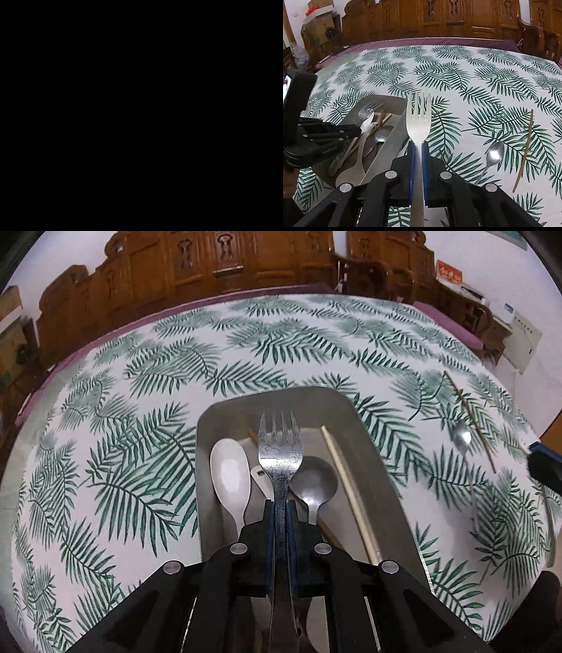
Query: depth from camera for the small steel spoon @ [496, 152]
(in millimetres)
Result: 218
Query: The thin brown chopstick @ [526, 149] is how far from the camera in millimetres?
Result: 213
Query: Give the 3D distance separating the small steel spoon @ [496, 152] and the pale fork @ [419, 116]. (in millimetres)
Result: 159
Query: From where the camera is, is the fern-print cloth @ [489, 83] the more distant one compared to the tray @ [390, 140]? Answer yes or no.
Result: Yes.
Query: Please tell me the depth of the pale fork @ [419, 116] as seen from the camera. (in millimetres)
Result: 146
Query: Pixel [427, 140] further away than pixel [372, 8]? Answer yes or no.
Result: No.
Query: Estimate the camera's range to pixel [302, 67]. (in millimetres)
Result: 1309
